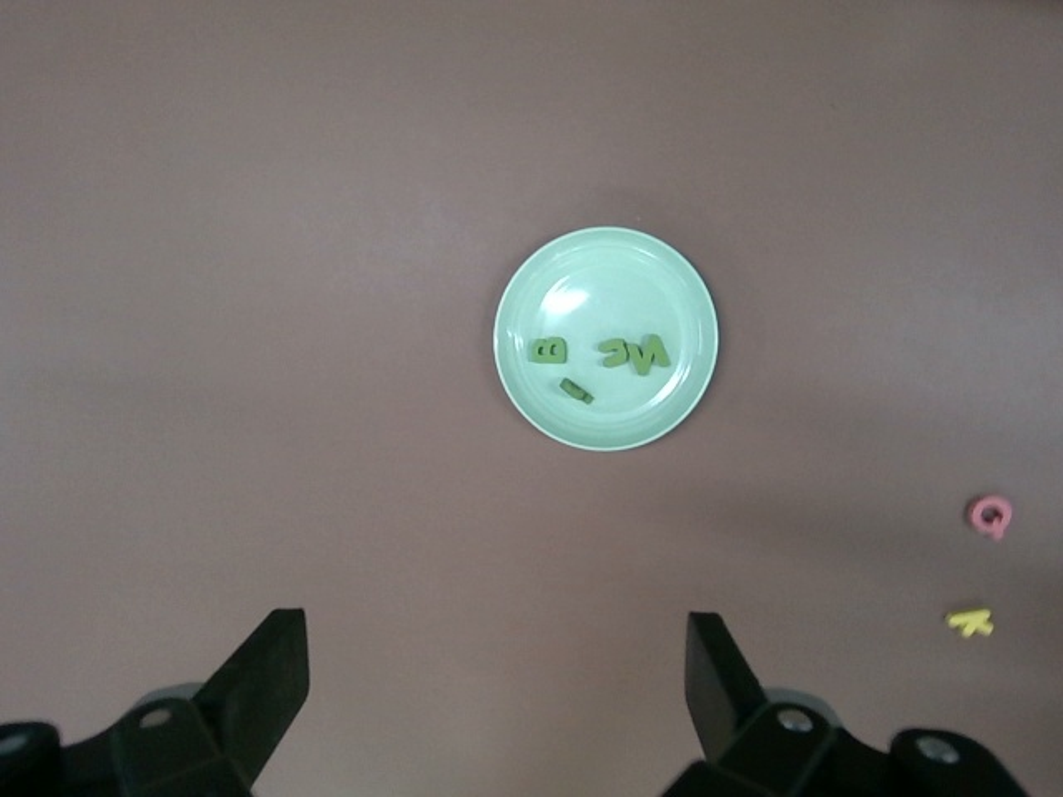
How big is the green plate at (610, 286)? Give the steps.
Actual size ~ 20.0 cm
Edge pixels: (526, 418), (685, 260)
Size in pixels = sqrt((685 - 526)**2 + (418 - 260)**2) = 224 px
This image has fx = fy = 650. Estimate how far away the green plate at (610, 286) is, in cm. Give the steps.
Depth = focal length * actual size / size in pixels = 650 * 20.0 / 224 = 58.0 cm
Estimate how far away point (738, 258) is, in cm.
57.6
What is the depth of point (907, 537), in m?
0.587
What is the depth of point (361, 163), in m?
0.609
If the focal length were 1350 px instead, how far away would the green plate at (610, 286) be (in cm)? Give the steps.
Depth = focal length * actual size / size in pixels = 1350 * 20.0 / 224 = 120.5 cm
